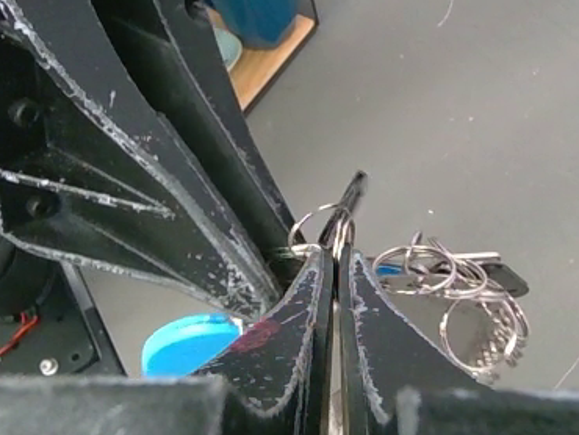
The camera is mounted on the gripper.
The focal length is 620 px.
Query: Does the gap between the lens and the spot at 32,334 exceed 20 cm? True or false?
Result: true
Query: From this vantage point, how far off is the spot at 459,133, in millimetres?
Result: approx. 563 mm
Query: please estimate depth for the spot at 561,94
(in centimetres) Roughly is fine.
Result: approx. 56 cm
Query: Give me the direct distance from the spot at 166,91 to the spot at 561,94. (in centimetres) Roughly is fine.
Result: approx. 50 cm
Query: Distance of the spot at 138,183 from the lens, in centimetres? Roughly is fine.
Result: approx. 16 cm
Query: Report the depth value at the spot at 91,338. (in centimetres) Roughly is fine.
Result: approx. 54 cm
